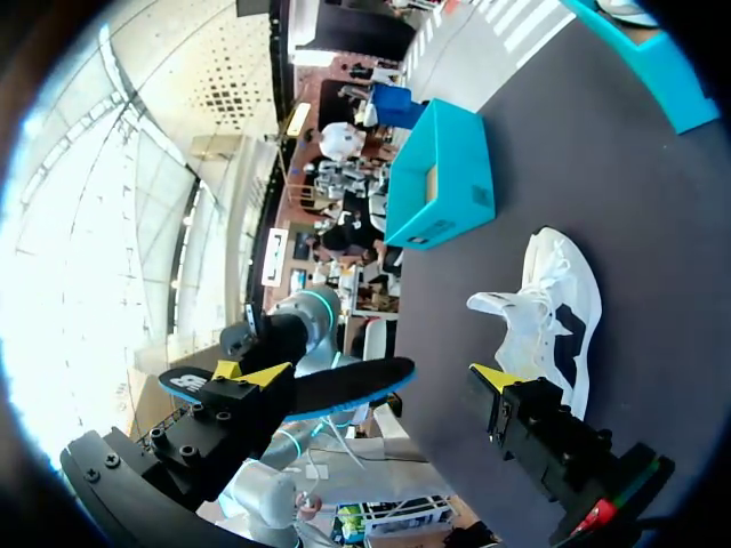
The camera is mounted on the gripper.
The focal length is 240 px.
From the viewpoint of this photo, point (362, 251) is 2.21m away.
Relative to the camera, point (392, 121) sits at a depth of 2.73m.
The distance between the lens and point (332, 211) is 4.73m.
Behind point (370, 259), at a greater camera distance, sits point (211, 332), by 2.80m.
From the lens, point (185, 255) is about 4.42m away.
Point (459, 401) appears at a camera distance of 0.49m.
The distance separating point (332, 211) and point (211, 332) is roughly 4.81m.
